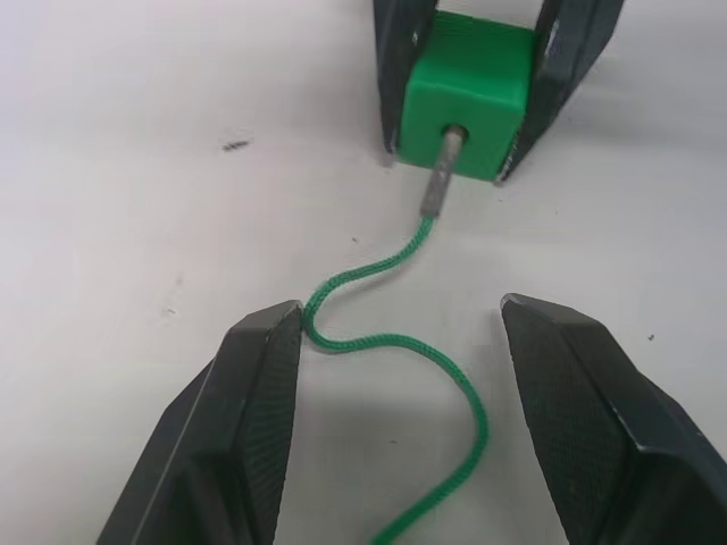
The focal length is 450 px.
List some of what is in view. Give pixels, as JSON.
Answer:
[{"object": "limp green lace", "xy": [391, 342]}]

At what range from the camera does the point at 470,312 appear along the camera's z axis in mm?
110

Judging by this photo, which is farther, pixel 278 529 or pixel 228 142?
pixel 228 142

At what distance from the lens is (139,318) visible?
0.110 meters

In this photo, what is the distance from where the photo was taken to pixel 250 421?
0.061m

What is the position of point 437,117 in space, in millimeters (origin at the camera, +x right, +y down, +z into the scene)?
(19, -39, 111)

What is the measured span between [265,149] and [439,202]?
5.5 centimetres

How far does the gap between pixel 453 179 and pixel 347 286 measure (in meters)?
0.045

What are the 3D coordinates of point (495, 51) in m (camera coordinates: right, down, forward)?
(0.032, -0.054, 0.107)

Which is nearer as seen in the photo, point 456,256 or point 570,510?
point 570,510

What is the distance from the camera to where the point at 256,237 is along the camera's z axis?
11.9cm

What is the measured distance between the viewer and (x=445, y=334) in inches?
4.23

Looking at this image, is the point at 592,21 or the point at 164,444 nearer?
the point at 164,444

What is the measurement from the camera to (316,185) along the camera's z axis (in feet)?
0.415

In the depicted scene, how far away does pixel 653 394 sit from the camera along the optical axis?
0.062m

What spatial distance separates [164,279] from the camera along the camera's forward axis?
0.114 metres

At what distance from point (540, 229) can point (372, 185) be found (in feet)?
0.155

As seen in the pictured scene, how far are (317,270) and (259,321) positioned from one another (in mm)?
37
